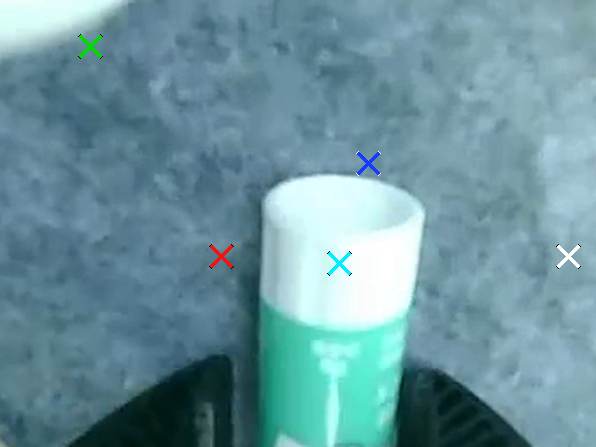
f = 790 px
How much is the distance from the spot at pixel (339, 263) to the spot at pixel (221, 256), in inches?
0.9 inches
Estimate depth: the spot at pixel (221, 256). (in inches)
4.3 inches
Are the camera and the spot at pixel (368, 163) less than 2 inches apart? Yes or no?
No
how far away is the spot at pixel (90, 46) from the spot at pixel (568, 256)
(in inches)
2.7 inches
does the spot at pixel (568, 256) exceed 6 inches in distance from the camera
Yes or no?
No
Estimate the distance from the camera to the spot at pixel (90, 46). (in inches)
3.9 inches
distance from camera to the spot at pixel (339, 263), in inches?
3.7 inches
